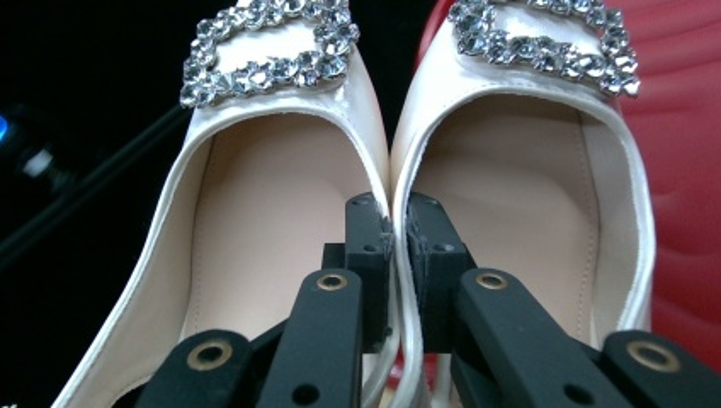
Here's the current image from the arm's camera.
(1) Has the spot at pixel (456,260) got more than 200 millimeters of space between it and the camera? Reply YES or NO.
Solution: NO
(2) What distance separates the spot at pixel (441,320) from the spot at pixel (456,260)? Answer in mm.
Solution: 14 millimeters
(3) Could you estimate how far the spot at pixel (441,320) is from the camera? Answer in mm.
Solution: 78 millimeters
